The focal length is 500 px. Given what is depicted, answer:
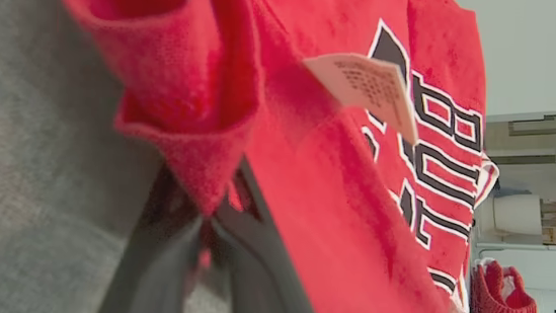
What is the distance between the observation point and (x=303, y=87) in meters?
0.152

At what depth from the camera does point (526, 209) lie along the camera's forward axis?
4.596m

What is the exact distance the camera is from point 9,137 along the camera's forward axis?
0.248ft

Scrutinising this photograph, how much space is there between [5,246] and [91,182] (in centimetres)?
2.0

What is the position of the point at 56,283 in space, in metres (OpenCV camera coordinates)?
(-0.040, 0.023, 0.087)

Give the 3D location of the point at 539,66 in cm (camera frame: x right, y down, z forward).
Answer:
(42.9, -15.2, 89.4)

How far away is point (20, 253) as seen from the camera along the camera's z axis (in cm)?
8.0

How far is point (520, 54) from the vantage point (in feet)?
2.868

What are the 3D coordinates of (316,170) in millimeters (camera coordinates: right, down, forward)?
(12, 5, 168)

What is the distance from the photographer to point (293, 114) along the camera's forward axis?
0.503 ft

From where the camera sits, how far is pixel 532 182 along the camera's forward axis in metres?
4.524

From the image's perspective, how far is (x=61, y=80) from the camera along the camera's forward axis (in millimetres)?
83

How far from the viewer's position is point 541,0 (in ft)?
2.549
